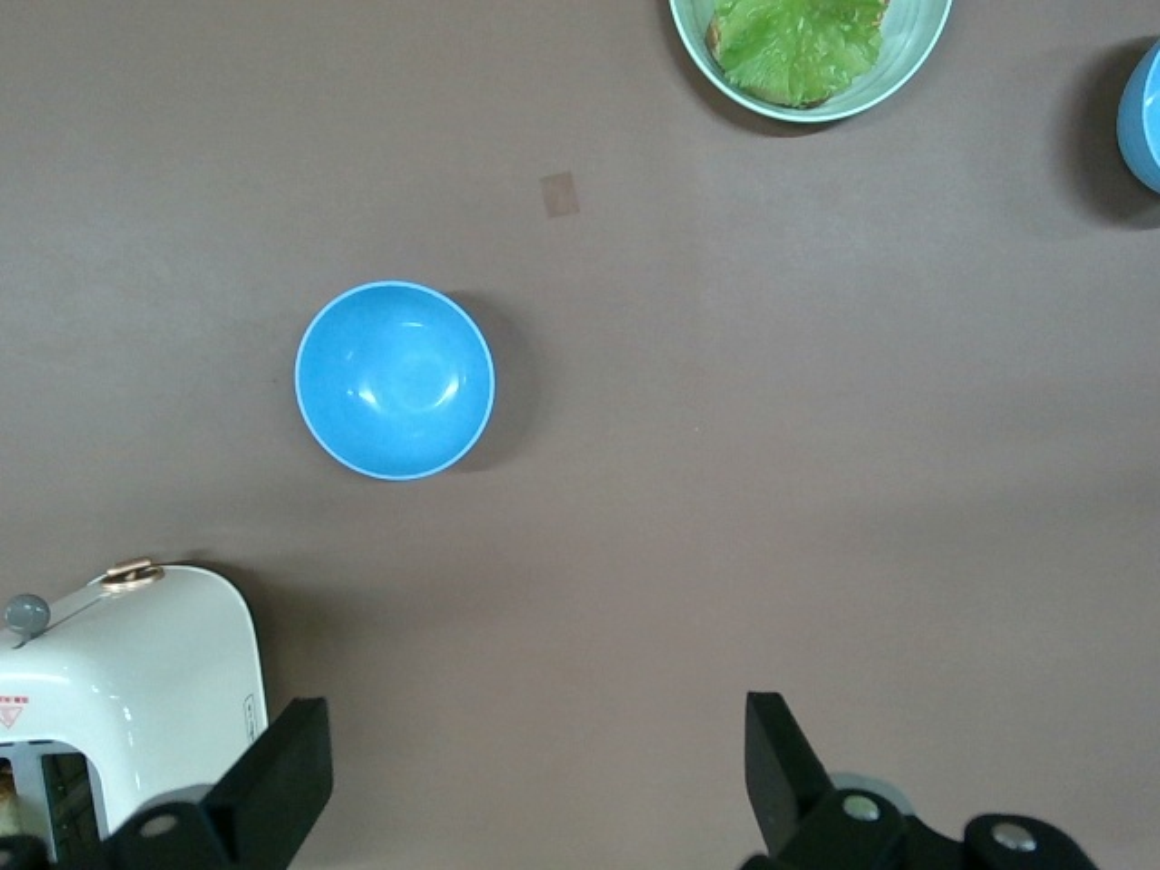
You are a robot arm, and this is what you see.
the blue bowl at (392, 372) span across: 5 inches
distance camera to the blue bowl at (392, 372): 20 inches
